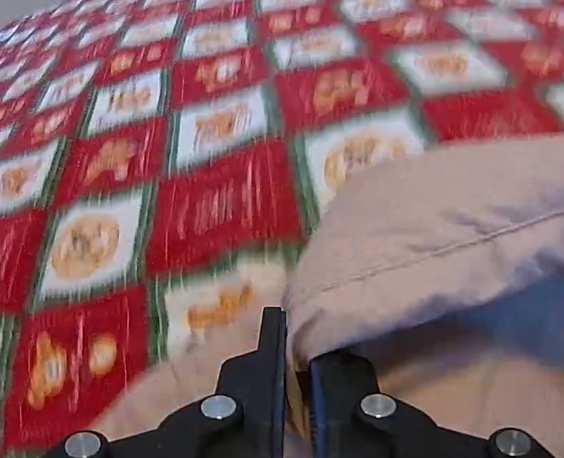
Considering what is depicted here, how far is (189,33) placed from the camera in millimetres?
492

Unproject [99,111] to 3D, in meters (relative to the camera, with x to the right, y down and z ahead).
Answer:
(-0.181, -0.114, 0.399)

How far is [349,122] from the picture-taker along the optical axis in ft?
0.973

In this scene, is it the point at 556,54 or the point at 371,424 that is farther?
the point at 556,54

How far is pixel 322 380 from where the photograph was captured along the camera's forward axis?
8.8cm

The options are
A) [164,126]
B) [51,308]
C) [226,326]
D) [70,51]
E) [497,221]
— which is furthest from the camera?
[70,51]

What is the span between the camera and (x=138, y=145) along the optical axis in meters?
0.344

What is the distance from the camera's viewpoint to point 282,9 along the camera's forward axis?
500 millimetres

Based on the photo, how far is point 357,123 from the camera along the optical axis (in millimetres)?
294

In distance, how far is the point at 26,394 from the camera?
20.4 centimetres

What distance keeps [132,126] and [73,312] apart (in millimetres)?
190

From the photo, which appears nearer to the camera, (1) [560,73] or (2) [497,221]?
(2) [497,221]

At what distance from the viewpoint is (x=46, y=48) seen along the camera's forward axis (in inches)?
24.98

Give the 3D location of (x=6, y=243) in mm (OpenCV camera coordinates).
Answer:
(-204, 13, 281)

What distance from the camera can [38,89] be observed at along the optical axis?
48.9cm

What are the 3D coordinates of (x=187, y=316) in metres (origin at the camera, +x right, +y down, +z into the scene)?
(-0.049, 0.046, 0.223)

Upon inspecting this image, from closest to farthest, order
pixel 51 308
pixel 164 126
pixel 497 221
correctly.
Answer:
pixel 497 221
pixel 51 308
pixel 164 126

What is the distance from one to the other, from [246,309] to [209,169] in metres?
0.121

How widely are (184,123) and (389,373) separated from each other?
0.297 meters

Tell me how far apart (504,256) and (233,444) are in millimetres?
82

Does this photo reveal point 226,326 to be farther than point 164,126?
No

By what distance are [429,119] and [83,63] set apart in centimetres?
45.2
